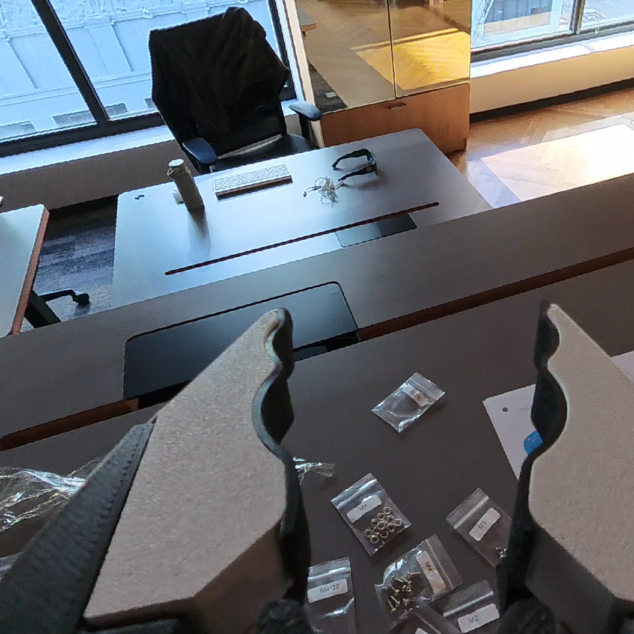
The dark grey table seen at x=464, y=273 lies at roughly 58.6 centimeters from the camera.
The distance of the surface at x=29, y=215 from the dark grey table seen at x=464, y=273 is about 188.1 centimeters.
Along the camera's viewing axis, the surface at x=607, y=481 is 6.7 centimeters out.
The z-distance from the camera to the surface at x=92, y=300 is 274.7 centimeters.
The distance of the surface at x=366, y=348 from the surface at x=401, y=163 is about 151.2 centimeters.
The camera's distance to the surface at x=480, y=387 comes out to 45.8 centimeters.
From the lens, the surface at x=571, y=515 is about 6.3 centimeters away.
